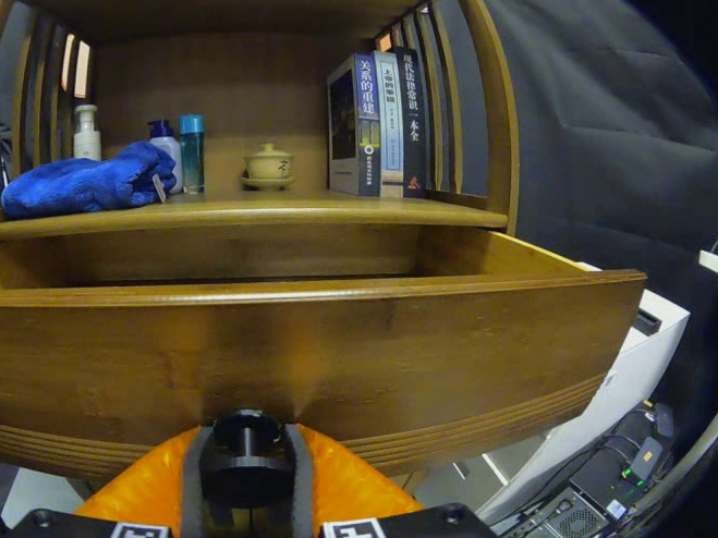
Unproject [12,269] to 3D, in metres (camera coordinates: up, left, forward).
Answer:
(0.007, 0.351, 0.240)

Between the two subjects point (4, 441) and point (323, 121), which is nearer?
point (4, 441)

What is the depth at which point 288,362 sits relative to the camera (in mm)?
134

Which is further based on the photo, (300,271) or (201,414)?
(300,271)

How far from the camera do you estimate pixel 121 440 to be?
121 mm

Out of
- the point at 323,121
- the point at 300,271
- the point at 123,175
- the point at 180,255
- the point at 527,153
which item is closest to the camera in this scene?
the point at 123,175

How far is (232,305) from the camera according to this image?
0.121 m

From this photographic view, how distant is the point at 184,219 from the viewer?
0.868 feet

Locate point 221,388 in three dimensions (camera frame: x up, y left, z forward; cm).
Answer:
(-5.6, 5.3, 12.9)

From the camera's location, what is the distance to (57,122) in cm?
33.9

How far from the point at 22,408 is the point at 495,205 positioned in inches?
17.62

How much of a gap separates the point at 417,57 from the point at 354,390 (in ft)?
1.802

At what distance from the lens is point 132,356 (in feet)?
0.372

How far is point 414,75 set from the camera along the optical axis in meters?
0.464

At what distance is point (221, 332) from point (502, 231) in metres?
0.331

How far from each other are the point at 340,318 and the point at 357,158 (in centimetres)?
40.6

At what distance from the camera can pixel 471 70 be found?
0.954 meters

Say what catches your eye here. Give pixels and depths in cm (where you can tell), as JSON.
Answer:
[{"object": "bench", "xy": [241, 211], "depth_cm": 28.2}, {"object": "knob", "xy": [247, 451]}]
